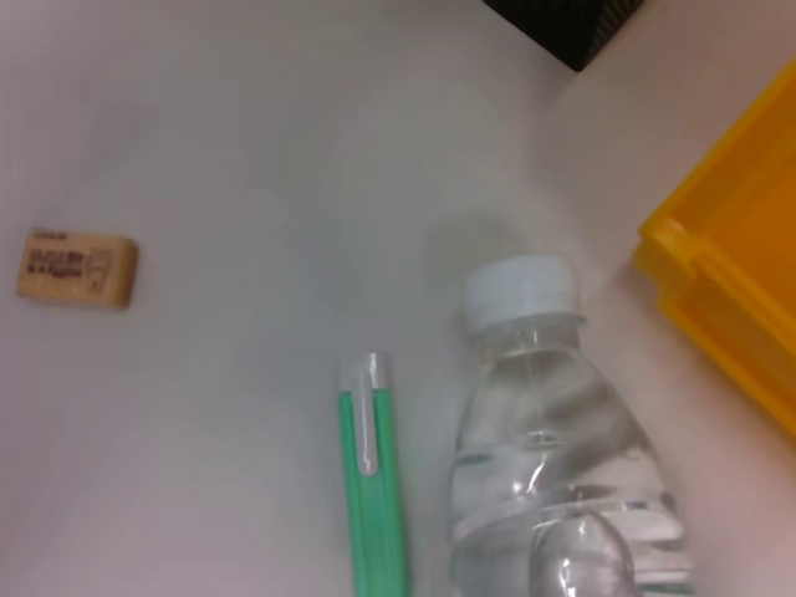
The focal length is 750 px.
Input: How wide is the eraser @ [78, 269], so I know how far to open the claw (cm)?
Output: Roughly 2.3 centimeters.
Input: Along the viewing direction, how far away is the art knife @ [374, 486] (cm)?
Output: Roughly 21.8 centimeters.
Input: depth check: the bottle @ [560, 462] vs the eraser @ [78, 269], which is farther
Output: The eraser.
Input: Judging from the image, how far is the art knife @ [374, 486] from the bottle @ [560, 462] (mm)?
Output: Roughly 54 millimeters.
